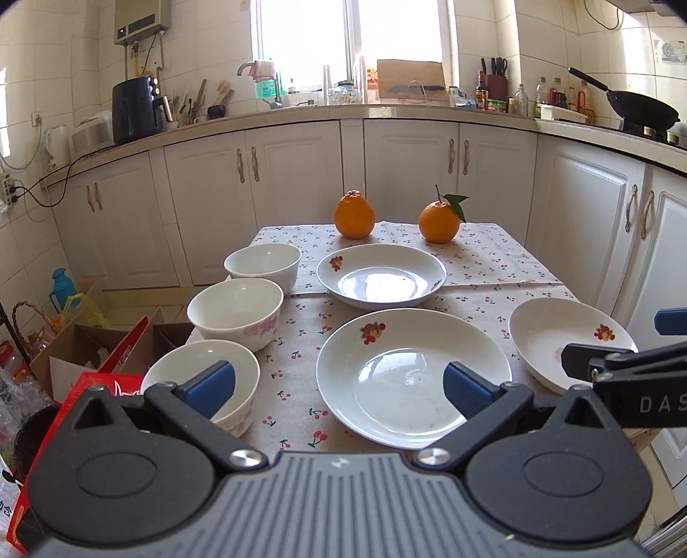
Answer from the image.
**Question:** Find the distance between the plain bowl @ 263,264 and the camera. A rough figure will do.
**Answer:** The depth is 48cm.

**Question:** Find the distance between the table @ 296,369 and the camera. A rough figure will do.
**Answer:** The depth is 32cm.

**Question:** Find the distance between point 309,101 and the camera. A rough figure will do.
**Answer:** The depth is 138cm.

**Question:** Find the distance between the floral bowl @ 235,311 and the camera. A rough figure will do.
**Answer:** The depth is 38cm.

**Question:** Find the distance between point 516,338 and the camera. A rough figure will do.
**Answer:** The depth is 31cm.

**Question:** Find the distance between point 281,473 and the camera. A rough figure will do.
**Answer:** The depth is 5cm.

